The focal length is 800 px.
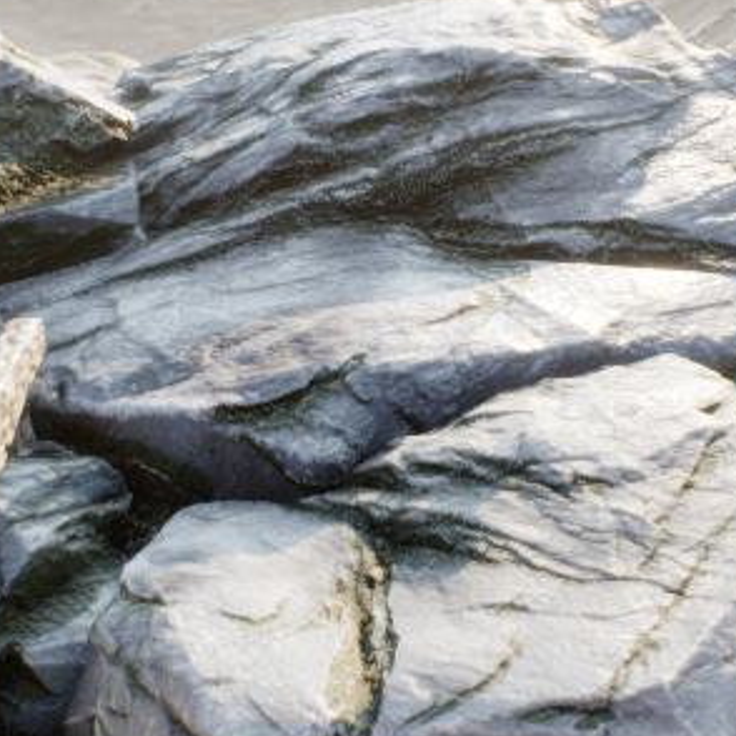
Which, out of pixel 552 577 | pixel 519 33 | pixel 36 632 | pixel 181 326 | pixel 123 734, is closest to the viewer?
pixel 552 577

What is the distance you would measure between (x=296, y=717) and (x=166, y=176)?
36.0 feet

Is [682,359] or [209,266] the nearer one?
[682,359]

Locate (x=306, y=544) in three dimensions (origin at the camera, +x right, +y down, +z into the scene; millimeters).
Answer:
(-610, 1652, 8508)

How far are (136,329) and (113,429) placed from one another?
5.94ft

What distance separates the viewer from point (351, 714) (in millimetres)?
6298

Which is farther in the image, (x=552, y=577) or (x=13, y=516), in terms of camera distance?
(x=13, y=516)

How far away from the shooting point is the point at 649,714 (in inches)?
216

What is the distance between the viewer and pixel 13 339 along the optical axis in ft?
35.6

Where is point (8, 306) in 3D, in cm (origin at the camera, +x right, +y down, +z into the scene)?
(-588, -109, 1321)

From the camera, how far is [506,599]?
675 cm

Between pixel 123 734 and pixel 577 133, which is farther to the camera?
pixel 577 133

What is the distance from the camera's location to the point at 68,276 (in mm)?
13616

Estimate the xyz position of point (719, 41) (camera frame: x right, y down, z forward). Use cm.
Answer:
(2881, -2670, 6128)

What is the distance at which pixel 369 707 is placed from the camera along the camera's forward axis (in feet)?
20.5

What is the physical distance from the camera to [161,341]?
11.0m

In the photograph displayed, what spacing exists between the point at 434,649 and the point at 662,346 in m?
5.05

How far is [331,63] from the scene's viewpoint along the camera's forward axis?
624 inches

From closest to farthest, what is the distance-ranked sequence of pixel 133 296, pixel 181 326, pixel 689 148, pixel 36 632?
pixel 36 632, pixel 181 326, pixel 133 296, pixel 689 148

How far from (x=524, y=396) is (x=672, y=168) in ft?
21.7

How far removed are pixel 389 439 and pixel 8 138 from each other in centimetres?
986

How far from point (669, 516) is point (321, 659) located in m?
2.98

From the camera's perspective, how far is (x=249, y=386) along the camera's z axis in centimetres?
967
